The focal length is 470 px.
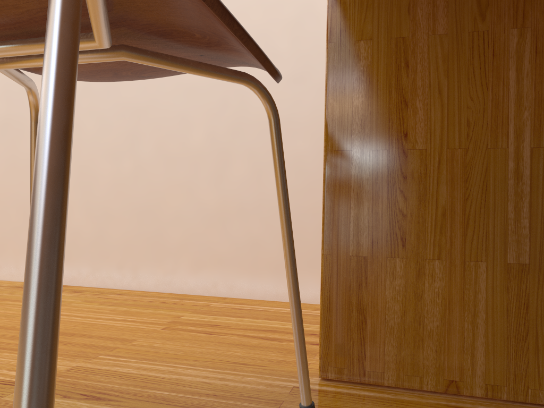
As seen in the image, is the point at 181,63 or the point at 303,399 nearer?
the point at 181,63

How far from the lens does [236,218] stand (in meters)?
1.30

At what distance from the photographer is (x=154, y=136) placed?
138cm

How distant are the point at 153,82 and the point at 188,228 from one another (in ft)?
1.46

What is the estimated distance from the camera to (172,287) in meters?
1.34

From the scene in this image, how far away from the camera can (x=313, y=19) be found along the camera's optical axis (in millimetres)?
1261

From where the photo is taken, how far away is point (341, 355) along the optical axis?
2.07 ft

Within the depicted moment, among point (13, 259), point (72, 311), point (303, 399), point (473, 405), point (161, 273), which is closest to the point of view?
point (303, 399)

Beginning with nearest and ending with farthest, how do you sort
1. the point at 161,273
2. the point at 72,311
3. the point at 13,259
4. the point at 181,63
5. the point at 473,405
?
the point at 181,63 → the point at 473,405 → the point at 72,311 → the point at 161,273 → the point at 13,259

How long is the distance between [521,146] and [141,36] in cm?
47

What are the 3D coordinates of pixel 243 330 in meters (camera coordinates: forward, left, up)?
(0.92, 0.06, -0.25)

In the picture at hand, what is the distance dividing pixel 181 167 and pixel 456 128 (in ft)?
2.94

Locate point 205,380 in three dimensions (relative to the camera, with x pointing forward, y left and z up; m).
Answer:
(0.63, 0.09, -0.23)

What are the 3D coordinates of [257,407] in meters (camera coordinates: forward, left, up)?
(0.54, 0.02, -0.23)

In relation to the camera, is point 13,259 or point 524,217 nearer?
point 524,217

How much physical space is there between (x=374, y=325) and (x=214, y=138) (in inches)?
33.0

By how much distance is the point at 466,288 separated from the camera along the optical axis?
0.59m

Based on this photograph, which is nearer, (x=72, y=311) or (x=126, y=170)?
(x=72, y=311)

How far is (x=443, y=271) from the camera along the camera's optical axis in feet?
1.97

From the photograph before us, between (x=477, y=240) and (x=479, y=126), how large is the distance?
14 cm

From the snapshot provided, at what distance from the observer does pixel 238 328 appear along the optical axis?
93 cm

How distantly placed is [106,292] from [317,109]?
77 cm

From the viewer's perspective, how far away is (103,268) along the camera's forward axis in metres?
1.41
